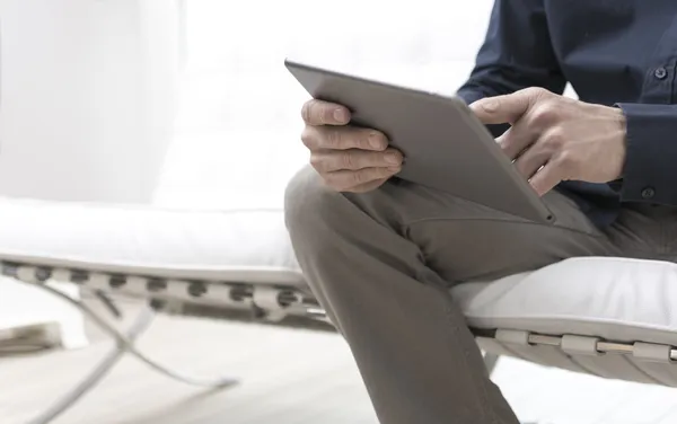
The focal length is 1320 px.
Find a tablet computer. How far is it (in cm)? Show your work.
Position in the image: (431, 140)
Edges: (287, 59), (553, 217)
Span in pixels = √((553 - 287)² + (217 - 59)²) = 309 px
Actual span ≈ 27.0 cm
Depth = focal length · actual span / span in pixels = 1320 · 27.0 / 309 = 115.3 cm
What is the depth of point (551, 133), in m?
1.18
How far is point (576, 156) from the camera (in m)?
1.17
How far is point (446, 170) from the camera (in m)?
1.20
